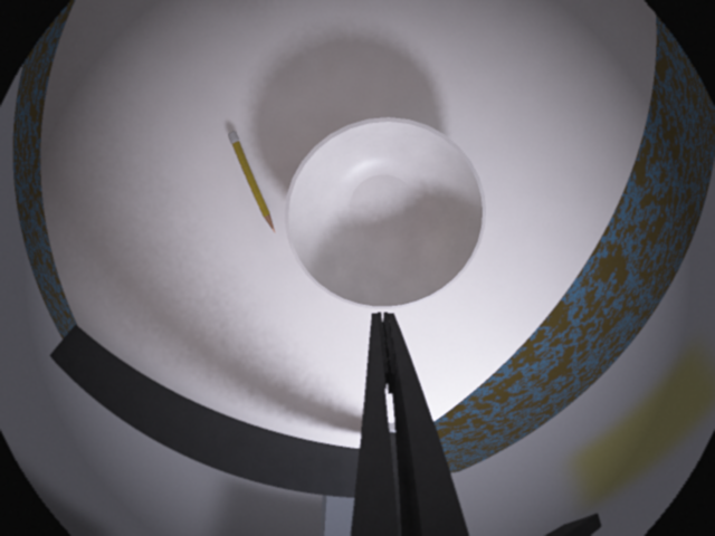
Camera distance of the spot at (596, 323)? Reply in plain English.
Depth: 58.2 inches.

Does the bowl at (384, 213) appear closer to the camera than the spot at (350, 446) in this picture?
Yes.

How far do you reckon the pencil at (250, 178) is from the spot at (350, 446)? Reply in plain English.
I get 25.2 inches.

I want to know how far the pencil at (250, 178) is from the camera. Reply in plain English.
Close to 7.8 inches.

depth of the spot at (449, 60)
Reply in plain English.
It's 5.9 inches away.

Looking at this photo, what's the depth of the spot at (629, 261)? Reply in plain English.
Looks like 45.2 inches.

